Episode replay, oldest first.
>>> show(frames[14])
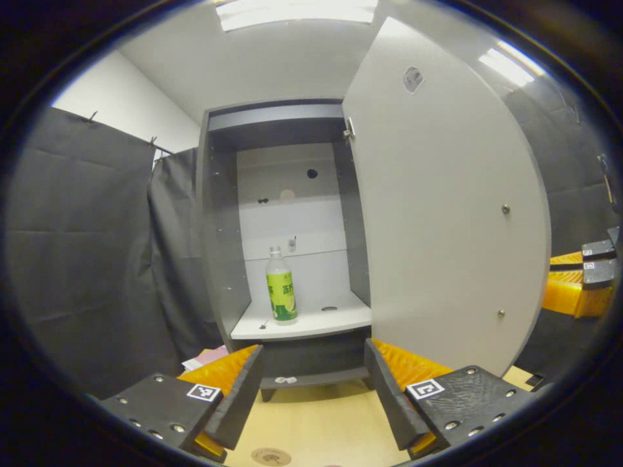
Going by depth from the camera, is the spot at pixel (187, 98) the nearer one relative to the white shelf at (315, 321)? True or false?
false
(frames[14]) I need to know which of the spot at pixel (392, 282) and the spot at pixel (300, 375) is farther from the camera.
The more distant is the spot at pixel (300, 375).
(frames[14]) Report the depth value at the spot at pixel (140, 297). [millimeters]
Looks like 776 millimetres.
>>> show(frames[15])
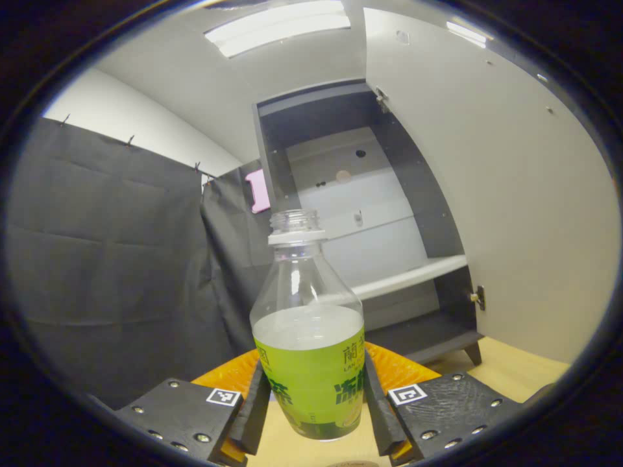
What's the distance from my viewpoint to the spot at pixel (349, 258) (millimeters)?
Around 376 millimetres.
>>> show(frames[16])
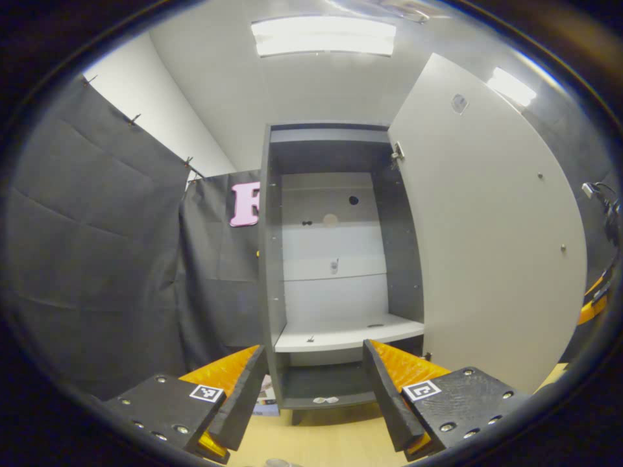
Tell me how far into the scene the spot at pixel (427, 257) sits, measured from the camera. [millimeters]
Roughly 412 millimetres from the viewpoint.
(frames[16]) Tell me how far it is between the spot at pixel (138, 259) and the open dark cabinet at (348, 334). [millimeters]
Around 1016 millimetres.
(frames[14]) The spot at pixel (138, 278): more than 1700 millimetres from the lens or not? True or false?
false
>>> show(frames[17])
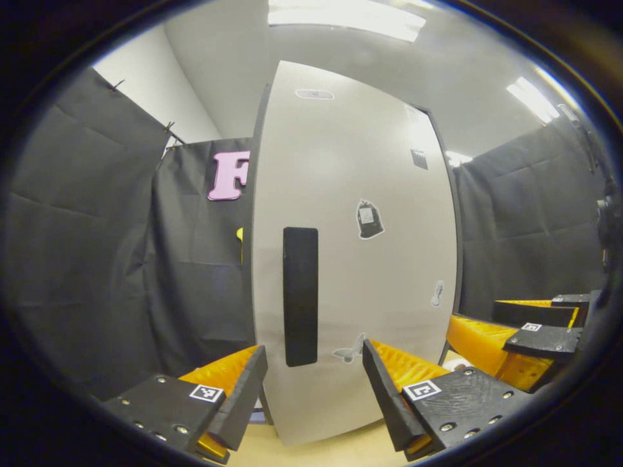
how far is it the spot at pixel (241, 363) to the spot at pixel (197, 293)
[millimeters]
My estimate is 888 millimetres.
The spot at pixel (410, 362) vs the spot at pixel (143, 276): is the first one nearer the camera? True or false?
true
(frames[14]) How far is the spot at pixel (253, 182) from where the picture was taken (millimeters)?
Depth: 751 millimetres.
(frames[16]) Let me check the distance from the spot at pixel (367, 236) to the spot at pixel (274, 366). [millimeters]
Around 583 millimetres.
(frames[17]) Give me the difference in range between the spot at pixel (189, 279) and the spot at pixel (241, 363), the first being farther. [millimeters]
It's 721 millimetres deeper.
